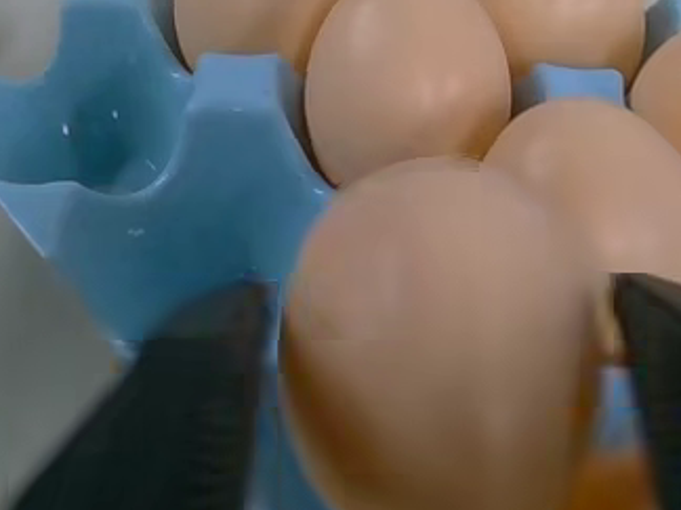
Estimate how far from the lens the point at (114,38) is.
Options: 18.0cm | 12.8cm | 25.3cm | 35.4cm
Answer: 18.0cm
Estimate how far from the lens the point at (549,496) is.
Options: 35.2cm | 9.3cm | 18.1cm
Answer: 9.3cm
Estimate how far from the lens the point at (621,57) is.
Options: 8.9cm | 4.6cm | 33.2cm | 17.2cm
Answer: 17.2cm
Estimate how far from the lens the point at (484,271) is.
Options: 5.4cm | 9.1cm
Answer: 9.1cm
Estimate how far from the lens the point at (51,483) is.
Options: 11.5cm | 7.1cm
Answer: 7.1cm
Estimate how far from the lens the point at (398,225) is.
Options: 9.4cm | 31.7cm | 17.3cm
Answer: 9.4cm
